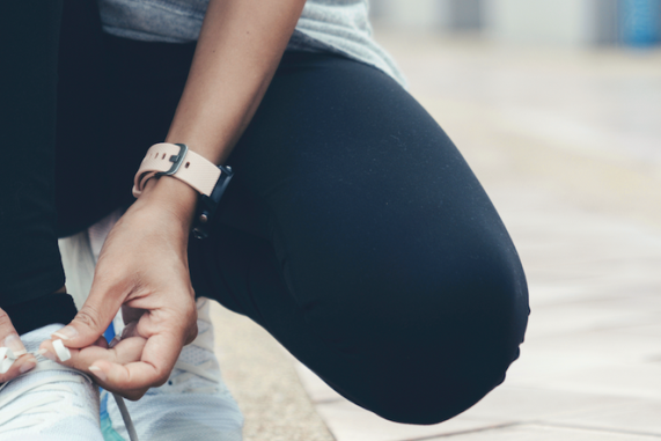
A string stretched from the wristwatch near (189, 175) to the white sneaker near (170, 409) would measure 0.21 m.
The wristwatch near (189, 175) appears at a camera distance of 1.22 m.
The distance from the camera to the white sneaker near (170, 409) is 1.37 m.
The range from the camera to pixel (156, 313) is 1.17 m.
